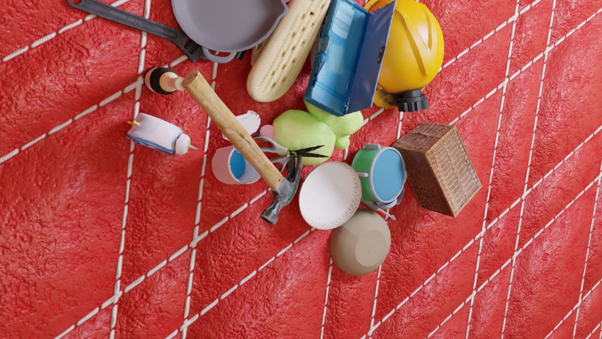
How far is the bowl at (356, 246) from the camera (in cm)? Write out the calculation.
Opposite edges: (358, 209), (358, 276)
True span ≈ 14.8 cm
Span in the image = 276 - 209 = 67 px
Focal length ≈ 540 px
Depth = focal length × true span / span in the image = 540 × 14.8 / 67 = 119.3 cm
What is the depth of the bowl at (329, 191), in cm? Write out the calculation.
Opposite edges: (331, 161), (330, 229)
True span ≈ 14.2 cm
Span in the image = √((331 - 330)² + (229 - 161)²) = 68 px
Depth = focal length × true span / span in the image = 540 × 14.2 / 68 = 112.8 cm
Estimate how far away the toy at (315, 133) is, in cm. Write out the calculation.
Opposite edges: (268, 128), (359, 128)
True span ≈ 18.1 cm
Span in the image = 359 - 268 = 91 px
Depth = focal length × true span / span in the image = 540 × 18.1 / 91 = 107.4 cm
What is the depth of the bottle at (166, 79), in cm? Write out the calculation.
Opposite edges: (143, 80), (183, 80)
True span ≈ 6.6 cm
Span in the image = 183 - 143 = 40 px
Depth = focal length × true span / span in the image = 540 × 6.6 / 40 = 89.1 cm
